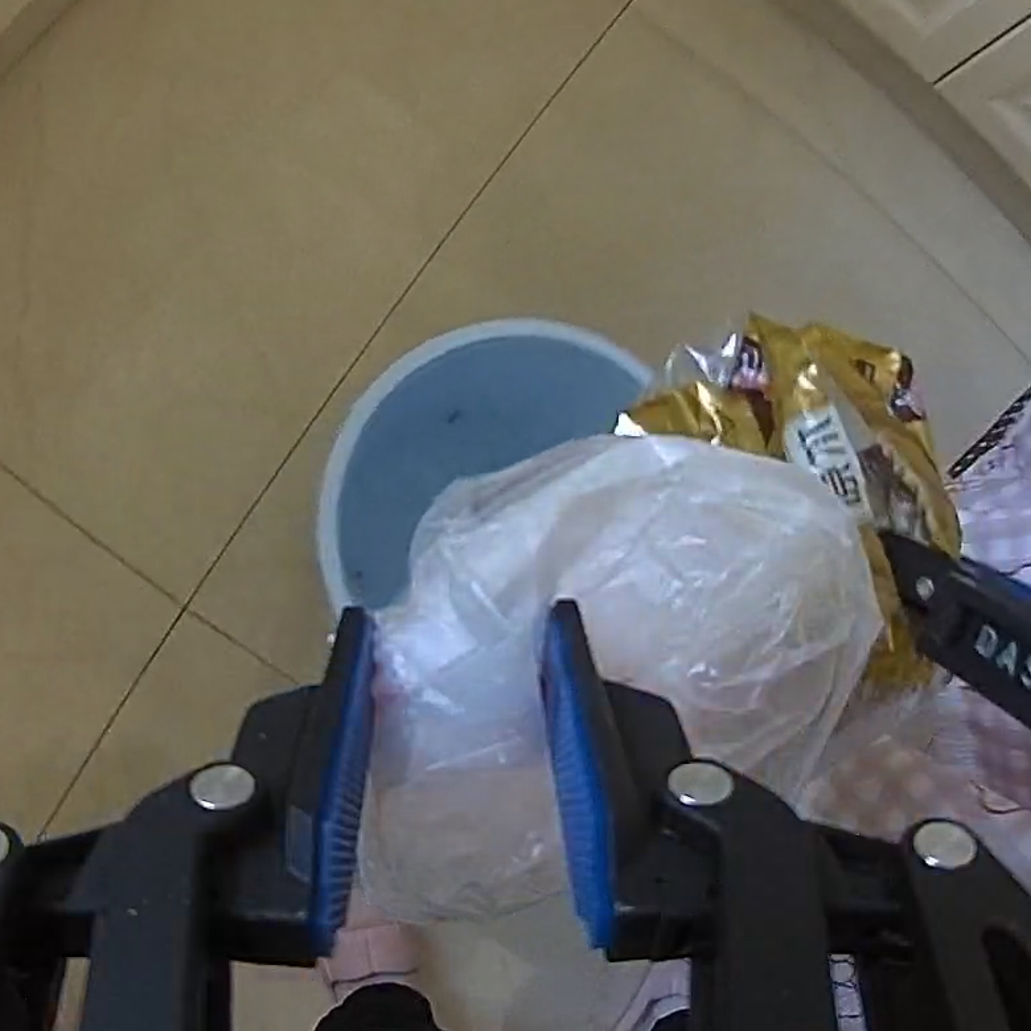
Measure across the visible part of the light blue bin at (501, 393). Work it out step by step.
True size ~ 20.6 cm
Edge pixels: (317, 542), (586, 330)
Size in the image = sqrt((586 - 317)**2 + (542 - 330)**2) = 342 px
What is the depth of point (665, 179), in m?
0.815
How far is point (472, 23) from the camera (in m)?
0.799
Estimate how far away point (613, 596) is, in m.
0.144
